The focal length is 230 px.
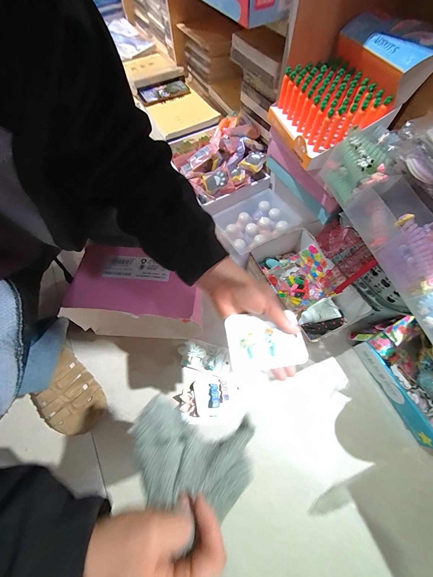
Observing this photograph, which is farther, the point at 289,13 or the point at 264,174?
the point at 264,174

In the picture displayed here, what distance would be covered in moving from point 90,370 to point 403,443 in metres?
0.618

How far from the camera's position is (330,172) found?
380mm

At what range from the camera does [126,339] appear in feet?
1.696

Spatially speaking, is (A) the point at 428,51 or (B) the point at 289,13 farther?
(B) the point at 289,13

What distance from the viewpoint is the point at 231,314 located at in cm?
29.2

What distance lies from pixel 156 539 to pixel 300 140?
1.737ft

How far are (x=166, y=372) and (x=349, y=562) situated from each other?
417 millimetres

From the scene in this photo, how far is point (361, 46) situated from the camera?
0.364 metres

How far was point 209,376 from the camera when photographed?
18.63 inches

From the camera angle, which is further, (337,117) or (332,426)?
(332,426)

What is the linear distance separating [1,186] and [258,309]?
0.835 feet

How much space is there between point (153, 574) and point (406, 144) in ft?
1.692

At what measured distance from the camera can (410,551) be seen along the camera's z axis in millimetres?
353

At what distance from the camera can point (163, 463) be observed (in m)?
0.229

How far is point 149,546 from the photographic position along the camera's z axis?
0.164m

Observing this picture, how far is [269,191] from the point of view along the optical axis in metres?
0.591

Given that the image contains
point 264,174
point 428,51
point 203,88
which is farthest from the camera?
point 203,88

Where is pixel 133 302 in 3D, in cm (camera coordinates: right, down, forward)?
(-13.5, 2.3, 37.5)

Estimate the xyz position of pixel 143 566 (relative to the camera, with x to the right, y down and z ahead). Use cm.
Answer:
(-5.0, 19.2, 15.8)

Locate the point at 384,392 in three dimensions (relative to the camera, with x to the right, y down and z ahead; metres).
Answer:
(0.328, 0.203, 0.446)

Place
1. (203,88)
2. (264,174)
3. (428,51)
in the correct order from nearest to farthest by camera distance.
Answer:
(428,51) < (264,174) < (203,88)

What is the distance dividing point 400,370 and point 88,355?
0.653 meters
